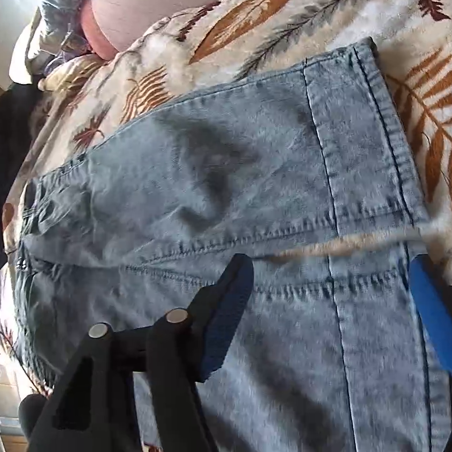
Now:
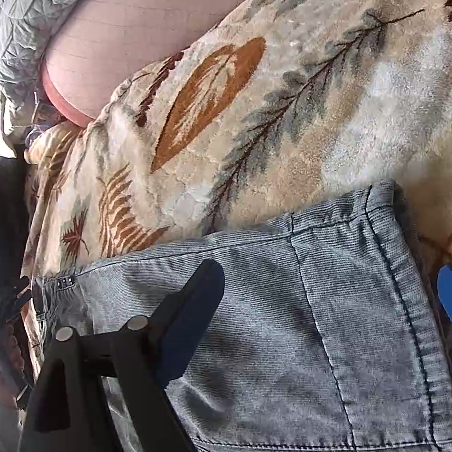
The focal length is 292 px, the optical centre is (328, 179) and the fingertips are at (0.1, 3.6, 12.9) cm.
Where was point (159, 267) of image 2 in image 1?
[191, 106]
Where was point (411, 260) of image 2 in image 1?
[380, 75]
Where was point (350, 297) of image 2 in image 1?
[340, 97]
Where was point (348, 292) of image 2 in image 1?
[339, 94]
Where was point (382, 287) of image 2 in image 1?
[362, 90]
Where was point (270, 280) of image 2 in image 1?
[283, 97]
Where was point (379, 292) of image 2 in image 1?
[359, 93]
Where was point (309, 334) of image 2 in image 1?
[307, 126]
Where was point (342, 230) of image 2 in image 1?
[338, 59]
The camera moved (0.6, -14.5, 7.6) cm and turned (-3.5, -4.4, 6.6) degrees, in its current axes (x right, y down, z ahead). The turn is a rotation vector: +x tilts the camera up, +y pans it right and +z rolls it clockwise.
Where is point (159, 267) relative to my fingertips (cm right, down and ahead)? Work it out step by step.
Same point in image 1: (191, 106)
Lens distortion: too large to triangulate
Estimated depth ≈ 19.5 cm
Right of the camera ≈ -13.4 cm
Down from the camera ≈ 6.9 cm
Offset = (right, down, depth) - fingertips = (-13.4, 6.9, 19.5) - (0.1, 3.6, 12.9) = (-13.5, 3.3, 6.6) cm
Is that point where the fingertips would close? no
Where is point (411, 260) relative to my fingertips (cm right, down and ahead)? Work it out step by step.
Same point in image 1: (380, 75)
Lens distortion: small
Corrected for the turn = (380, 75) rotated by (3.5, 4.4, -6.6) degrees = (391, 46)
Shift in y = 46 - 260 = -214 px
Pixels from centre = 46 - 179 = -133 px
Depth = (focal length · move down - pixels from centre · move ahead) / shift = (292 · (-14.5) - (-133) · 7.6) / (-214) = (-4234 - (-1010.8)) / (-214) = -3223.2 / (-214) = 15.1 cm
Right of the camera ≈ 4.5 cm
Down from the camera ≈ 4.4 cm
Offset = (right, down, depth) - fingertips = (4.5, 4.4, 15.1) - (0.1, 3.6, 12.9) = (4.4, 0.8, 2.2) cm
Is that point where the fingertips would close? no
